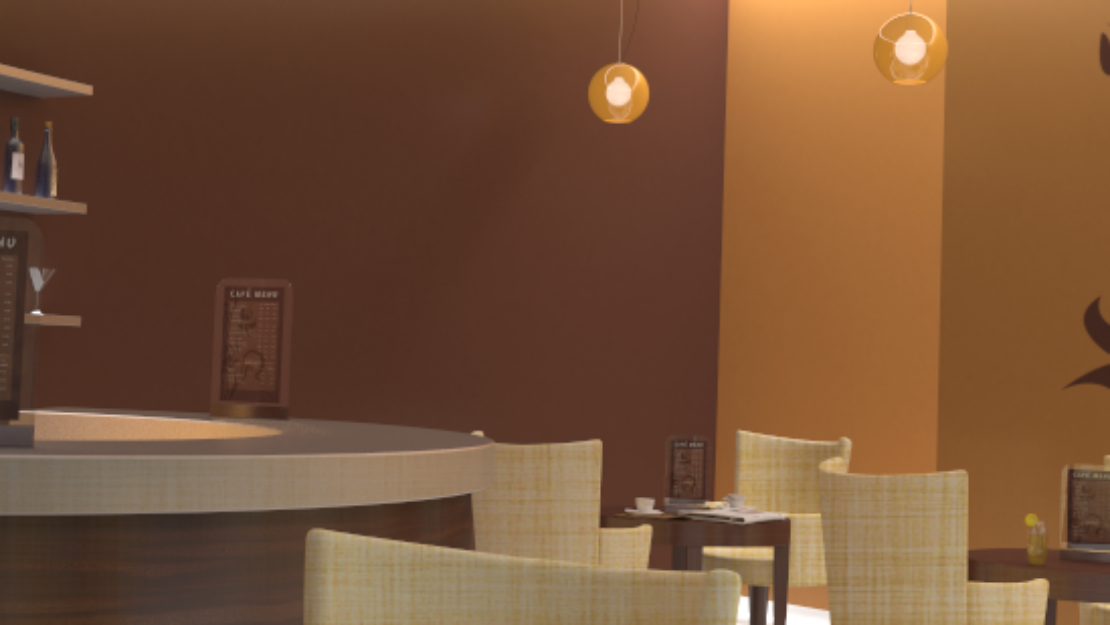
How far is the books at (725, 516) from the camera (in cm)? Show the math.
Edge pixels: (676, 515), (787, 515)
True size ~ 46.3 cm
Size in pixels = 787 - 676 = 111 px
Focal length ~ 1790 px
Distance = focal length * true size / size in pixels = 1790 * 46.3 / 111 = 746.6 cm
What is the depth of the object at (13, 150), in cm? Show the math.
Edge pixels: (16, 117), (13, 193)
True size ~ 27.9 cm
Size in pixels = sqrt((16 - 13)**2 + (193 - 117)**2) = 76 px
Distance = focal length * true size / size in pixels = 1790 * 27.9 / 76 = 657.1 cm
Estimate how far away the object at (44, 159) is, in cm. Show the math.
Edge pixels: (46, 121), (45, 198)
True size ~ 28.7 cm
Size in pixels = sqrt((46 - 45)**2 + (198 - 121)**2) = 77 px
Distance = focal length * true size / size in pixels = 1790 * 28.7 / 77 = 667.2 cm
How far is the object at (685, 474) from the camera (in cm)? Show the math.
Edge pixels: (690, 437), (686, 507)
True size ~ 30.4 cm
Size in pixels = sqrt((690 - 686)**2 + (507 - 437)**2) = 70 px
Distance = focal length * true size / size in pixels = 1790 * 30.4 / 70 = 777.4 cm
